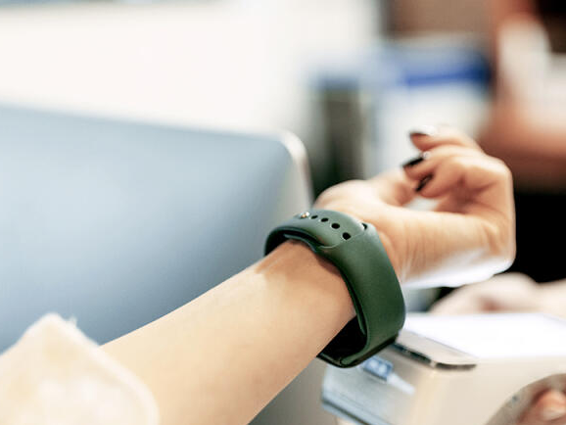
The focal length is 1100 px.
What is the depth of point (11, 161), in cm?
59.3
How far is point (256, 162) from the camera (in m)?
0.477
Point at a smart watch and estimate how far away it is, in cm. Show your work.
Pixel: (358, 280)
Opposite edges: (319, 210), (382, 347)
Size in the image = √((382 - 319)² + (347 - 210)²) = 151 px
Physical size ≈ 6.3 cm
Distance = focal length · physical size / size in the image = 1100 · 6.3 / 151 = 45.9 cm
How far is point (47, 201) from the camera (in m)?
0.572
